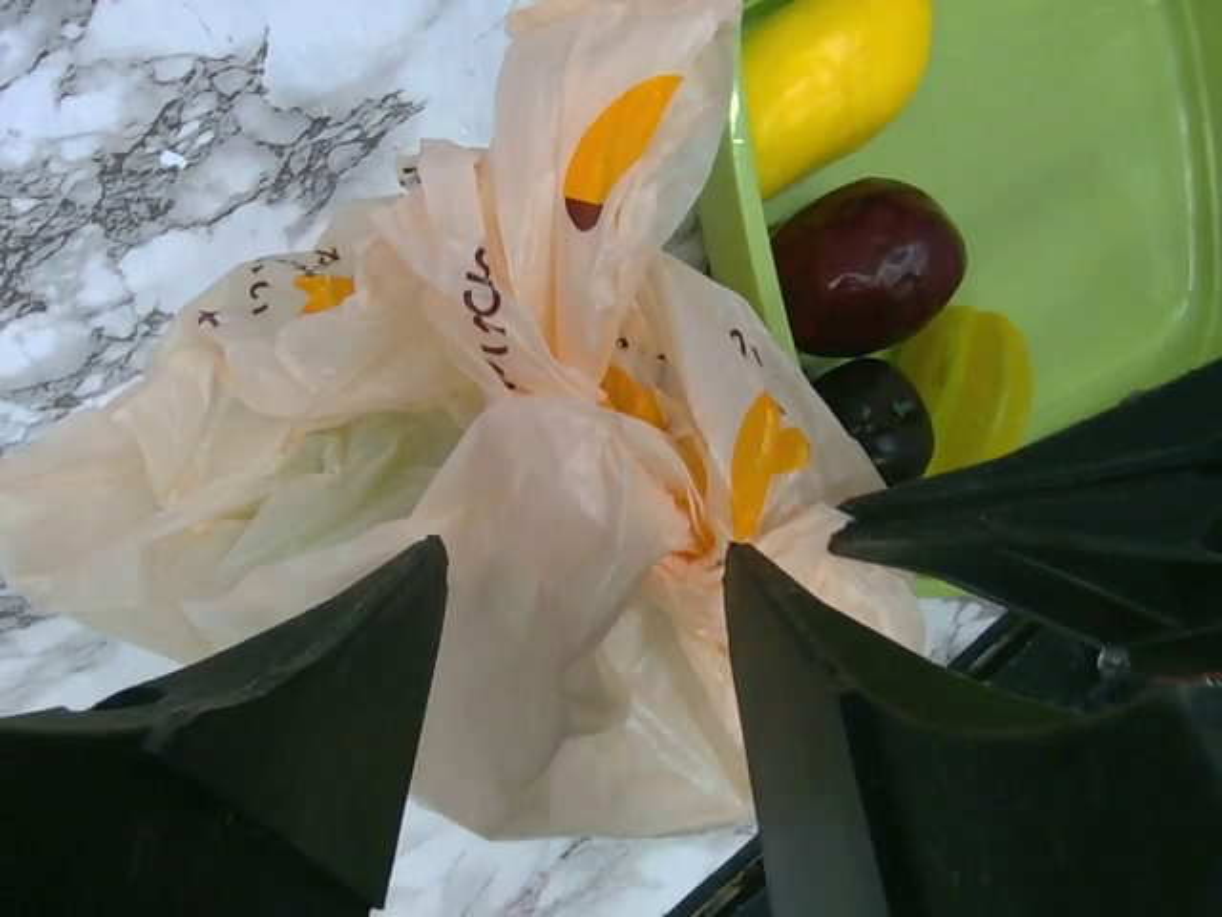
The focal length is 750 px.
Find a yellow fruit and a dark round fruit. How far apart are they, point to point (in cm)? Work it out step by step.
Yellow fruit: at (833, 67), depth ~ 28.7 cm
Dark round fruit: at (871, 258), depth ~ 28.6 cm
Gap in the image plane ~ 7.6 cm
Depth gap = 28.7 - 28.6 = 0.1 cm
Total distance = sqrt(gap in the image plane**2 + depth gap**2) = sqrt(7.6**2 + 0.1**2) = 7.6 cm
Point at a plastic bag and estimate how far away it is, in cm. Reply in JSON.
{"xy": [506, 304], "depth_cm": 15.9}
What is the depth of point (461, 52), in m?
0.292
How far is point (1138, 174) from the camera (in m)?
0.419
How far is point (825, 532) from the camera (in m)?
0.186
